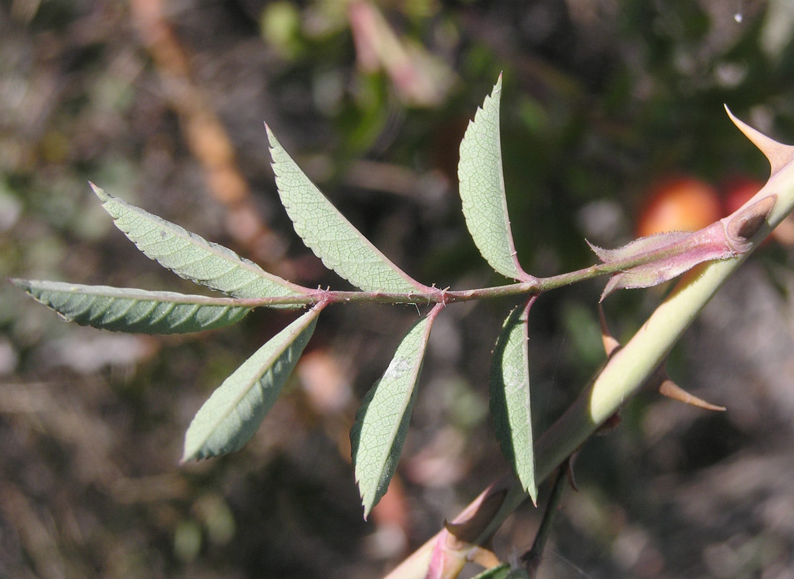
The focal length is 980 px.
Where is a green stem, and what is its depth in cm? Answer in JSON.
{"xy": [460, 294], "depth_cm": 8.6}
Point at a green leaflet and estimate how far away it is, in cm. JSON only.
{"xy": [132, 308], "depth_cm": 8.1}
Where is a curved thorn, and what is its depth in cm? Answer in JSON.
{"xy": [685, 396], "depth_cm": 9.4}
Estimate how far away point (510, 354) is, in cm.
8.9
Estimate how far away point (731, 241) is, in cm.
8.8
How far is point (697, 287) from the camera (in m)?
0.09
